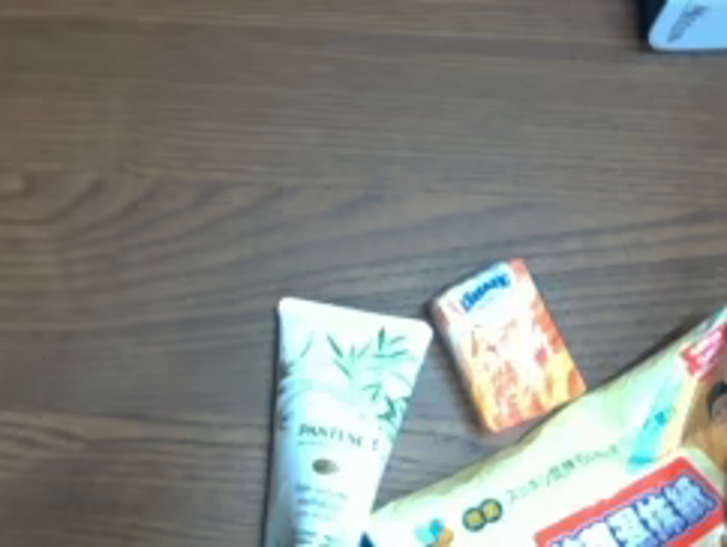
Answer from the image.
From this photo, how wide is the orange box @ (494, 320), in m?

0.052 metres

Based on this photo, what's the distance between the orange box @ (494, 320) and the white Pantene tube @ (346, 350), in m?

0.074 metres

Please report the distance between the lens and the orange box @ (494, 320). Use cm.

48.3 centimetres

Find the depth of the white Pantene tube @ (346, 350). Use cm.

48.1 centimetres

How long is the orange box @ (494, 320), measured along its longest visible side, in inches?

3.0 inches

